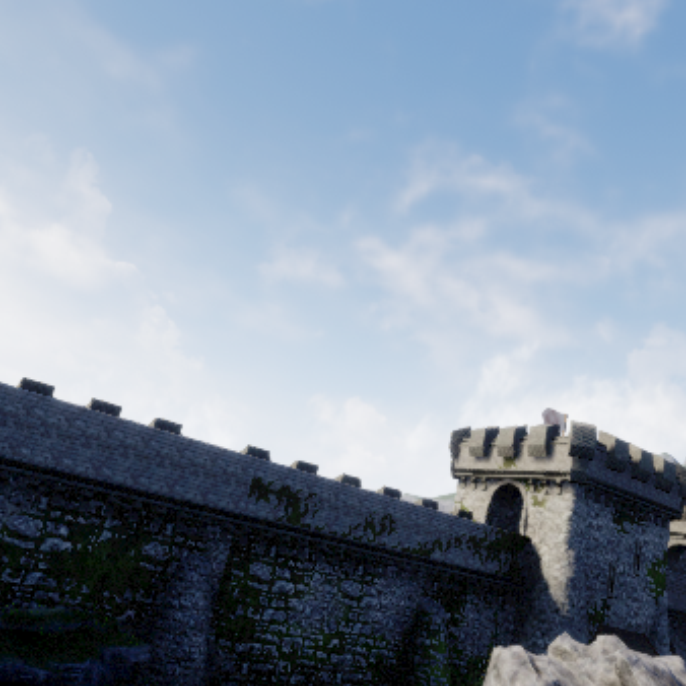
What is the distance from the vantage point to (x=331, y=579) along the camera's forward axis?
30.5m

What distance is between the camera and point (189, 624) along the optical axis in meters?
25.4

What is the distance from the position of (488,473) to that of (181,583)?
22542 millimetres

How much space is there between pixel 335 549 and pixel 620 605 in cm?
1864

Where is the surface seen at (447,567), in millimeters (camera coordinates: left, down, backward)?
(-5595, 12143, -33896)

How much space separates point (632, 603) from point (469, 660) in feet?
36.4

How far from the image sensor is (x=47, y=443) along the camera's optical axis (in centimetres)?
2437

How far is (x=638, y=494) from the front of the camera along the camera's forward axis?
38598 mm

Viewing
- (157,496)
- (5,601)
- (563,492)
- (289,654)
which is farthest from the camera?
(563,492)

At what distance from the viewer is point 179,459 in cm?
2696

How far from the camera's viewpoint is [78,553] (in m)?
24.8

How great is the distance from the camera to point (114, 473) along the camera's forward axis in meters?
25.5

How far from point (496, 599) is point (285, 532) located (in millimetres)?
14553

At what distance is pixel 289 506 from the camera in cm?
2934

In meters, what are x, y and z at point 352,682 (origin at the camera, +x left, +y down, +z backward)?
(-0.46, 16.45, -30.25)

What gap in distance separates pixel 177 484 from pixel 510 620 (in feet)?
70.9

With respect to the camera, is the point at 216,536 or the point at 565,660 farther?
the point at 216,536

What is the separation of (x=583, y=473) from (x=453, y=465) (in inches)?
409

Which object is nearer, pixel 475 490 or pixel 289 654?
pixel 289 654

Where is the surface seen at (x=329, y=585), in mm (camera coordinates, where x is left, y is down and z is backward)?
(609, 11745, -30409)

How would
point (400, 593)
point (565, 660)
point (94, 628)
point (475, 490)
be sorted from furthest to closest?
1. point (475, 490)
2. point (400, 593)
3. point (94, 628)
4. point (565, 660)

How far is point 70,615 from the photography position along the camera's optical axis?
70.2 feet

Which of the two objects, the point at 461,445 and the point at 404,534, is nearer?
the point at 404,534
